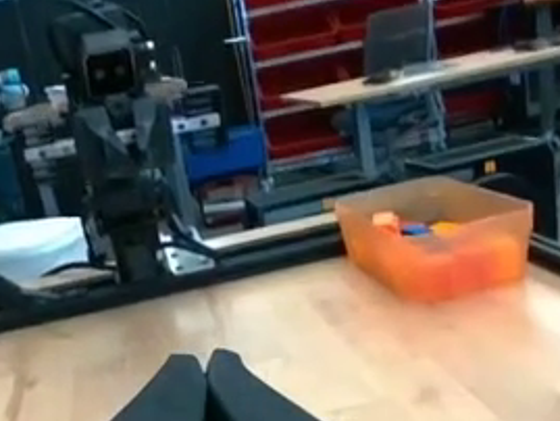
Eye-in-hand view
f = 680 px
<question>Say the depth of point (55,407). Give it in centimeters. Roughly is fine.</question>
<answer>53 cm</answer>
<question>Say the depth of point (180,276). Give it in centimeters. Roughly is fine.</question>
<answer>75 cm</answer>
<question>Say the depth of point (546,34). Give it in centimeters. Roughly is fine.</question>
<answer>417 cm</answer>
<question>Say the depth of point (542,182). Give it in centimeters. Roughly is fine.</question>
<answer>262 cm</answer>
